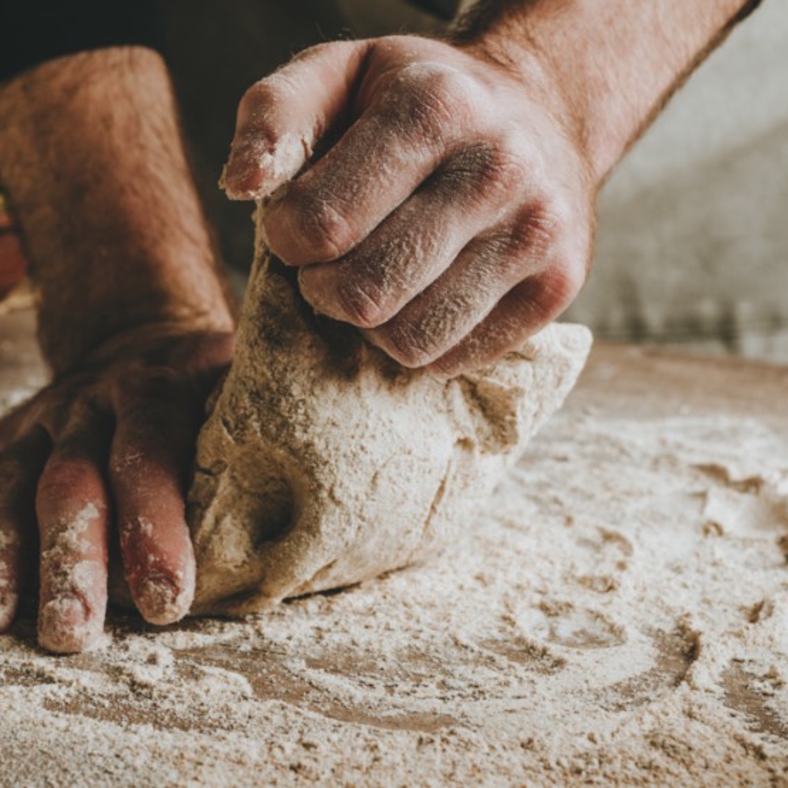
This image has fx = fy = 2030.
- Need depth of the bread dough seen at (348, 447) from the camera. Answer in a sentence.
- The picture puts the bread dough seen at (348, 447) at a depth of 0.802 metres.
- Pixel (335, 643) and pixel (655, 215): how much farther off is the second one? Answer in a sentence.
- Depth-wise, pixel (655, 215) exceeds pixel (335, 643) by 0.415 metres.
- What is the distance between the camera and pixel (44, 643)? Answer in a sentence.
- The estimated depth of pixel (44, 643) from the camera is 0.799 metres.
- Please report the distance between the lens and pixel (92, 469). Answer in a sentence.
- Pixel (92, 469) is at a depth of 0.847 metres.
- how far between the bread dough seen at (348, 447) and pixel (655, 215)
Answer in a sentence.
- The bread dough seen at (348, 447) and pixel (655, 215) are 0.486 metres apart.
